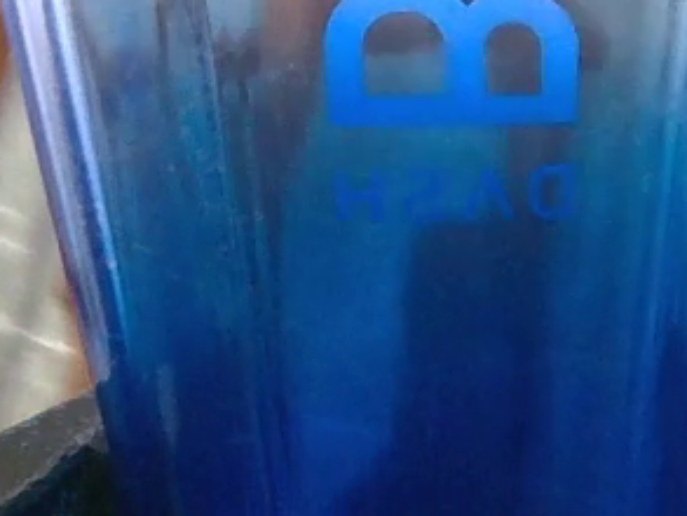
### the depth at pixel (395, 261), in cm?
I'd say 8.8 cm.

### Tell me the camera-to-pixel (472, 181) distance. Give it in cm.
Its depth is about 8.4 cm.

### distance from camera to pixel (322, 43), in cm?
7.9 cm.

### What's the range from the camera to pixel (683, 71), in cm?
It's 7.8 cm away.

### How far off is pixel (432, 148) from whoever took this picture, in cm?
Roughly 8.3 cm.

